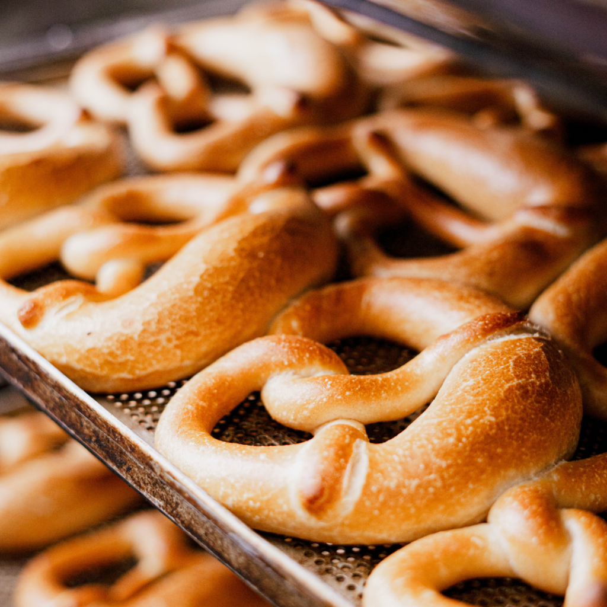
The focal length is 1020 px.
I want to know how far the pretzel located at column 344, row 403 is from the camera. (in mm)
I'd estimate 347 millimeters.
